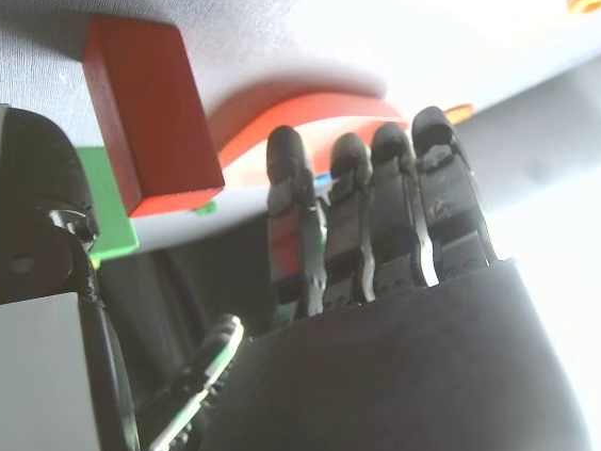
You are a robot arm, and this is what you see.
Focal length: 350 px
the surface at (137, 127) depth (from camera) (metres): 0.118
line length the surface at (137, 127) to the surface at (140, 116) (metres): 0.004
depth margin the surface at (257, 124) over the surface at (146, 83) (metres): 0.119
the surface at (161, 44) depth value (metres): 0.130
3D dist the surface at (201, 134) to the surface at (161, 44) (metres): 0.034
the surface at (201, 134) depth estimate (metres): 0.127
the surface at (110, 70) distance from the surface at (257, 124) (metres): 0.128
